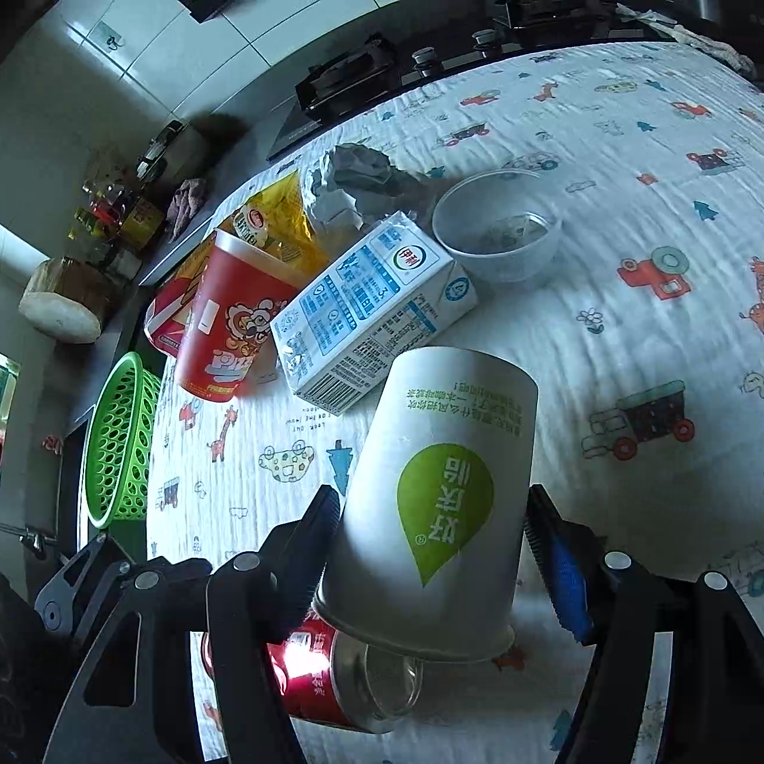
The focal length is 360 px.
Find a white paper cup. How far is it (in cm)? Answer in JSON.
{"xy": [421, 571], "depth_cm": 8.0}
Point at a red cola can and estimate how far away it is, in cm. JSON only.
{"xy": [336, 680], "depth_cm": 10.0}
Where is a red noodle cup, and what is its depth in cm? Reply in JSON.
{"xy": [245, 287], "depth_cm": 20.7}
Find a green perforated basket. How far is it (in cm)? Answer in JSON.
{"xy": [124, 415], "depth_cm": 48.2}
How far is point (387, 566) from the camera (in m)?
0.082
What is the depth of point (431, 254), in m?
0.167
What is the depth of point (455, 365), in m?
0.105
